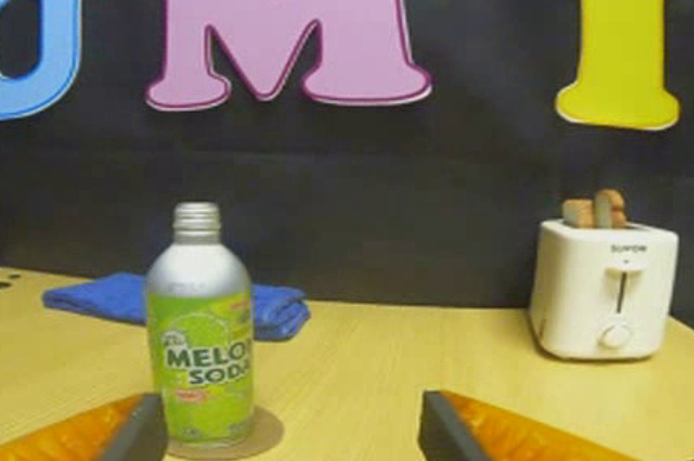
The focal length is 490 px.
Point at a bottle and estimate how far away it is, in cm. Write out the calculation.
Location: (196, 286)
Edge pixels: (147, 328), (250, 321)
Size in the image = √((250 - 147)² + (328 - 321)²) = 103 px
Real size ≈ 6.2 cm
Depth = focal length · real size / size in the image = 490 · 6.2 / 103 = 29.5 cm
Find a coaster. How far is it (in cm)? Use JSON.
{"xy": [267, 431], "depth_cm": 31.4}
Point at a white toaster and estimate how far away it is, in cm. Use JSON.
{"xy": [604, 265], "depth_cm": 37.8}
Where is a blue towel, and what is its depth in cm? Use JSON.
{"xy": [102, 297], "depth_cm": 58.9}
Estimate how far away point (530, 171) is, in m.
0.524
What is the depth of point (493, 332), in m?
0.508
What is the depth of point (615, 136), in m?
0.475
